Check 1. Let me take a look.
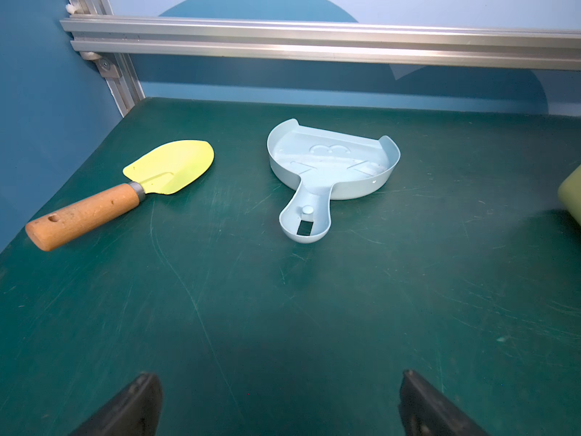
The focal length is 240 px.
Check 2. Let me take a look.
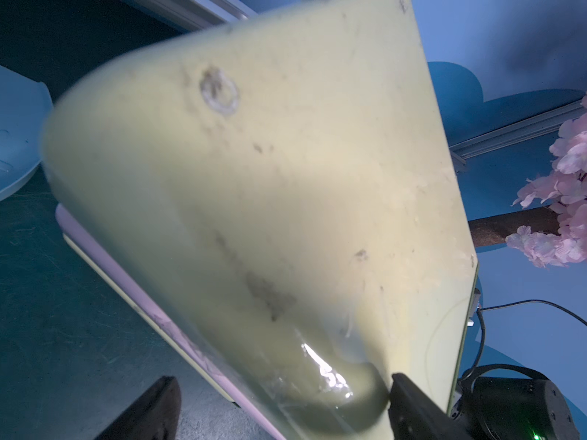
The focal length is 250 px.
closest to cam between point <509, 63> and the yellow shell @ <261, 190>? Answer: That's the yellow shell @ <261, 190>.
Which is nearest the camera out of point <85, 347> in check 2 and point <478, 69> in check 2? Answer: Point <85, 347> in check 2 is closest.
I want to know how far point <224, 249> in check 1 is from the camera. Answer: Looks like 20.6 cm.
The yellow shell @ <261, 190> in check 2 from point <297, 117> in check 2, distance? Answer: The distance is about 2.2 cm.
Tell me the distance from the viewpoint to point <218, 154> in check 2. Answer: Somewhere near 5.2 cm.
